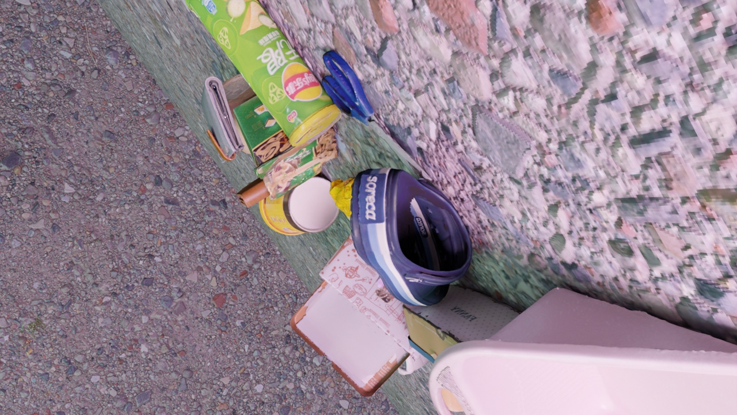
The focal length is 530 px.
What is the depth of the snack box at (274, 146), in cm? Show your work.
Edge pixels: (254, 97), (304, 181)
True size across the line of sight ~ 13.2 cm
Size in the image = sqrt((304 - 254)**2 + (181 - 97)**2) = 98 px
Distance = focal length * true size / size in the image = 530 * 13.2 / 98 = 71.4 cm
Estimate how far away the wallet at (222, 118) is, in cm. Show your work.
Edge pixels: (205, 79), (233, 159)
True size across the line of sight ~ 11.9 cm
Size in the image = sqrt((233 - 205)**2 + (159 - 79)**2) = 85 px
Distance = focal length * true size / size in the image = 530 * 11.9 / 85 = 74.2 cm
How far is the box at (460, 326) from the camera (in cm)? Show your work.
Edge pixels: (411, 346), (508, 306)
True size across the line of sight ~ 11.5 cm
Size in the image = sqrt((508 - 411)**2 + (346 - 306)**2) = 105 px
Distance = focal length * true size / size in the image = 530 * 11.5 / 105 = 58.0 cm
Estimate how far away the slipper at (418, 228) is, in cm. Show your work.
Edge pixels: (407, 172), (407, 304)
True size across the line of sight ~ 13.1 cm
Size in the image = 304 - 172 = 132 px
Distance = focal length * true size / size in the image = 530 * 13.1 / 132 = 52.6 cm
